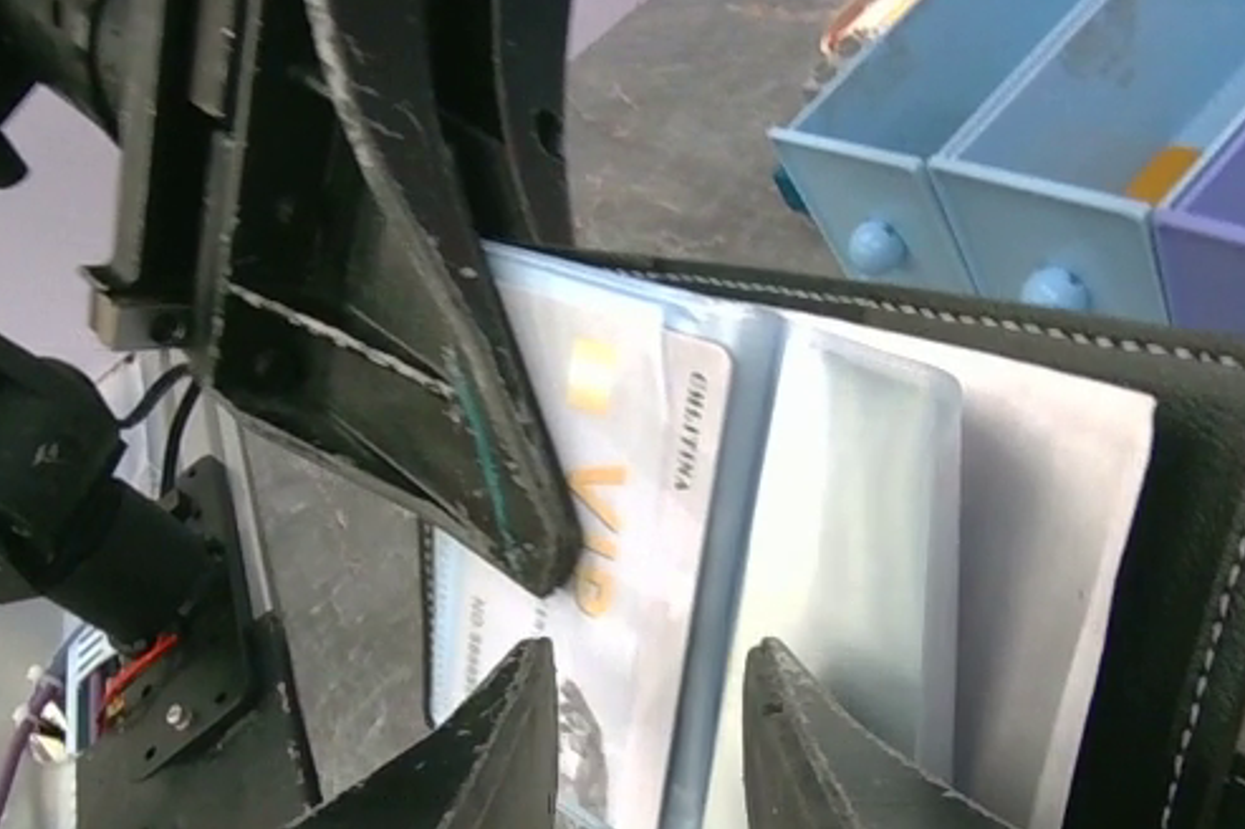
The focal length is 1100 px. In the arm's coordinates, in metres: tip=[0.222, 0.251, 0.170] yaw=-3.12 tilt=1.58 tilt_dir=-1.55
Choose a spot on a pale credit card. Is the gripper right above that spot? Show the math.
Pale credit card: pixel (607, 557)
Where the gripper would land: (715, 724)
Error right in the picture ≈ -0.011 m
Error up in the picture ≈ 0.025 m
Picture right, in the arm's axes = (cos(yaw), sin(yaw)) = (cos(-3.12), sin(-3.12)) = (-1.000, -0.022)
Picture up, in the arm's axes = (-sin(yaw), cos(yaw)) = (0.022, -1.000)
Move = error right × picture right + error up × picture up = -0.011 × (-1.000, -0.022) + 0.025 × (0.022, -1.000) = (0.012, -0.025) m
Goal = tip + move = (0.222, 0.251) + (0.012, -0.025) = (0.234, 0.226) m
Length of the move = √(0.012² + (-0.025)²) = 0.028 m
Lined up (within 0.02 m)? 0.028 ≥ 0.02, so no
